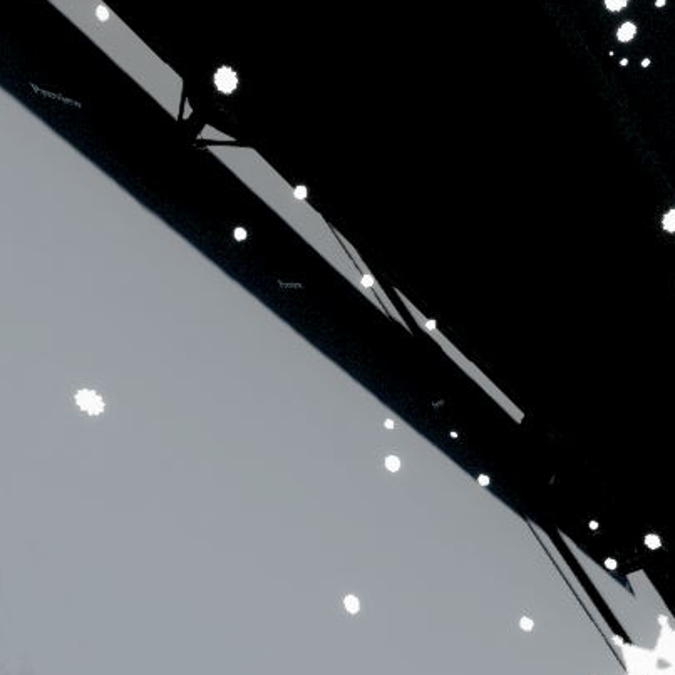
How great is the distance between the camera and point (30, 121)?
5446 millimetres

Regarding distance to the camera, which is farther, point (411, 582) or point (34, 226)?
point (411, 582)

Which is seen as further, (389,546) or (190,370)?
(389,546)

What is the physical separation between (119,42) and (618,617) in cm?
1242

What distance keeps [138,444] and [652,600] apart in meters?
14.9

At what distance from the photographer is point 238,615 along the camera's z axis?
3.70 metres

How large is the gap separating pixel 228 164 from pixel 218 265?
2852mm

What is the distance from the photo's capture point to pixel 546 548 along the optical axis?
9.41m

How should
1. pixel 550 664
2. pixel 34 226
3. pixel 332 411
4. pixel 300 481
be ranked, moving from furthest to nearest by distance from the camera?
pixel 550 664
pixel 332 411
pixel 300 481
pixel 34 226

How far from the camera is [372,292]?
34.6ft

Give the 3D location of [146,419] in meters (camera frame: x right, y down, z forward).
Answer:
(-1.57, 0.68, 4.19)

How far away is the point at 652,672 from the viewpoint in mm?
388

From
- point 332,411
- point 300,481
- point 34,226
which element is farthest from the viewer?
point 332,411

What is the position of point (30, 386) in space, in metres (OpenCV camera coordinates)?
(-2.17, 0.35, 3.55)

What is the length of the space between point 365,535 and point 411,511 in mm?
1256

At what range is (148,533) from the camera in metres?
3.54

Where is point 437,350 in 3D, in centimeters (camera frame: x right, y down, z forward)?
(185, 32, 1049)

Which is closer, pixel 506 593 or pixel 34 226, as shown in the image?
pixel 34 226

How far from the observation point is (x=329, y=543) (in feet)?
16.4

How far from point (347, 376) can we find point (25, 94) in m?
4.96

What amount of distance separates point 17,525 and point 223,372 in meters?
2.68

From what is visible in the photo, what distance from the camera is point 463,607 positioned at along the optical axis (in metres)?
6.21

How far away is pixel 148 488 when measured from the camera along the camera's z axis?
3781mm
